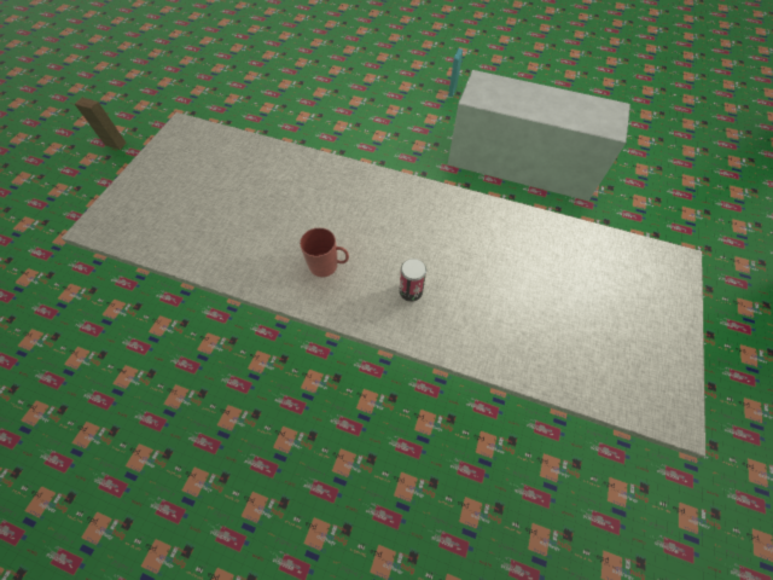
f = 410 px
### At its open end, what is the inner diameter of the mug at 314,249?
9.0 centimetres.

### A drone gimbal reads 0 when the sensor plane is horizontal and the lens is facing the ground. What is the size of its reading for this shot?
29°.

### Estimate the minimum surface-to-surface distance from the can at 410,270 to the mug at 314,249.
15.4 centimetres.

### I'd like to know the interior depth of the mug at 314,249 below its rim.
10.8 centimetres.

